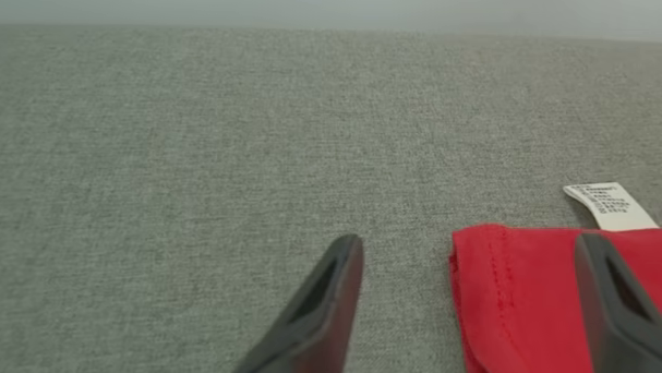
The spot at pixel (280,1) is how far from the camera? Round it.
about 41 cm
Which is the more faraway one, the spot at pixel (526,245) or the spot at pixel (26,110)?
the spot at pixel (26,110)
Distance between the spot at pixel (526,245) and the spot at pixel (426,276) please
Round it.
about 3 cm
